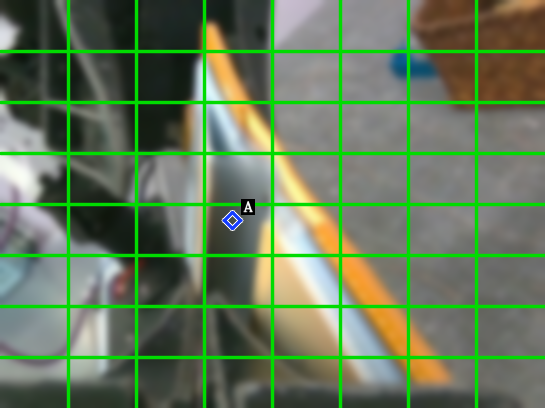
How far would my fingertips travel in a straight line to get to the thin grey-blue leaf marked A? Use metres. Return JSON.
{"answer_m": 0.038}
